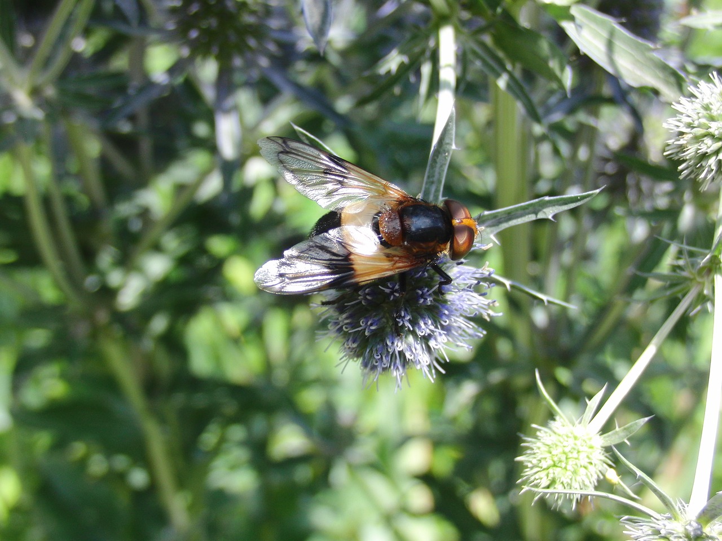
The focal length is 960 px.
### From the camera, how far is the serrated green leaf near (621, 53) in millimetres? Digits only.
84

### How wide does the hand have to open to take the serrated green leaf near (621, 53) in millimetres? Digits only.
4

